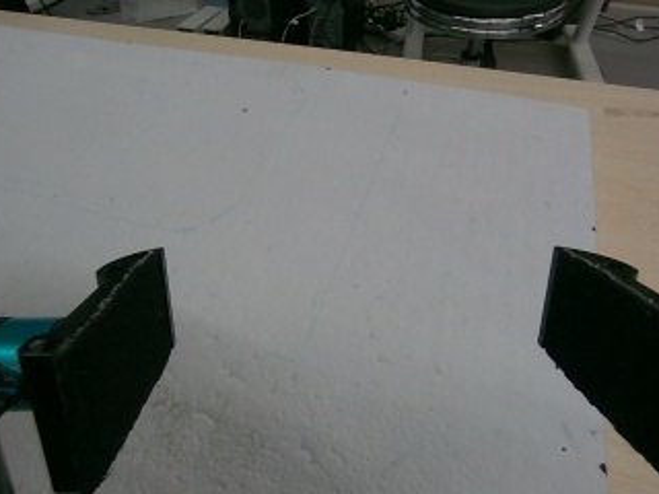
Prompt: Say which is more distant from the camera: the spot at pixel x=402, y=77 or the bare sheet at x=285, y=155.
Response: spot at pixel x=402, y=77

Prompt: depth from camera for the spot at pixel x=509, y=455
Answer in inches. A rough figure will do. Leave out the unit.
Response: 7

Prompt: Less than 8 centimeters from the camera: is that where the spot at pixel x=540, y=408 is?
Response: No

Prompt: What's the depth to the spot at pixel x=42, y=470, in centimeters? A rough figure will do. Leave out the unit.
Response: 16

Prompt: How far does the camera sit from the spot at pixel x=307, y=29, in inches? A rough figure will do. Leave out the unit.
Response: 60

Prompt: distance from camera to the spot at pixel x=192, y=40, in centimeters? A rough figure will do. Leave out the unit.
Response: 42

